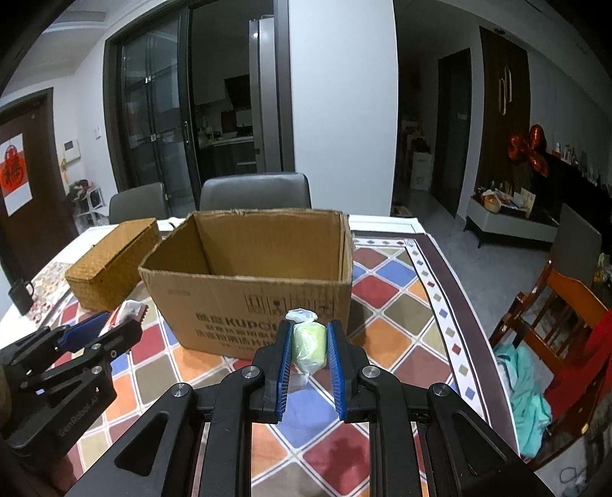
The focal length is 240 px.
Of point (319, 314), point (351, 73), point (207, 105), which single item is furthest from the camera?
point (207, 105)

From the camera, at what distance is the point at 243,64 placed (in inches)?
94.08

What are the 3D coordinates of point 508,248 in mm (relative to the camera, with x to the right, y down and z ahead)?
(2103, -153, 1827)

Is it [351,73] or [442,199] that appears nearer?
[351,73]

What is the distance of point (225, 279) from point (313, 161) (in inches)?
48.93

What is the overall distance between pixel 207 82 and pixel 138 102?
207.1cm

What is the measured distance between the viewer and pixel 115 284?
1.179ft

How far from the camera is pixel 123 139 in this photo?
1.301 m

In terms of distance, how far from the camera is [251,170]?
3220 millimetres

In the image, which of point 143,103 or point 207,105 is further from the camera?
point 207,105

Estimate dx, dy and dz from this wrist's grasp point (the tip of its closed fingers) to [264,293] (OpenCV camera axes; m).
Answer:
(-0.040, -0.010, 0.074)

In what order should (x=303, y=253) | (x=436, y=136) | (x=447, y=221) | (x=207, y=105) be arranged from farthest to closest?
(x=207, y=105), (x=436, y=136), (x=447, y=221), (x=303, y=253)

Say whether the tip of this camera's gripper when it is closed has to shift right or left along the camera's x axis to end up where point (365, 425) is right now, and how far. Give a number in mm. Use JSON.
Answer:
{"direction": "right", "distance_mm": 62}

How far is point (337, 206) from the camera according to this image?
1433 millimetres

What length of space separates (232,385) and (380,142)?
1.393 meters

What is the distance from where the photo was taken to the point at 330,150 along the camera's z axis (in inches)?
48.56

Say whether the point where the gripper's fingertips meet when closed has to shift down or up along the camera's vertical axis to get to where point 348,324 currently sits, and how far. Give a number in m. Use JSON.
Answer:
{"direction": "down", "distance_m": 0.055}

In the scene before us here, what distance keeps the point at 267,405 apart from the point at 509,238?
277.1 centimetres

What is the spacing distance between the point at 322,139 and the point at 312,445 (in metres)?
1.342

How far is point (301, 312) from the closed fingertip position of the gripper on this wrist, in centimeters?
1.1

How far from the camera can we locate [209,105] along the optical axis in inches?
112.94

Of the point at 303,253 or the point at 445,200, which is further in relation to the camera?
the point at 445,200

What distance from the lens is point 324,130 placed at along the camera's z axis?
45.96 inches

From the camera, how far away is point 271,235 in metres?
0.334

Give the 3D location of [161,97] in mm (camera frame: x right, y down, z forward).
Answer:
(-1075, -1204, 1142)

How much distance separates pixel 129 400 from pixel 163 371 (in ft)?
0.247

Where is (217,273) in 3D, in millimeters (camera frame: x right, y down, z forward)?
(-160, 19, 390)
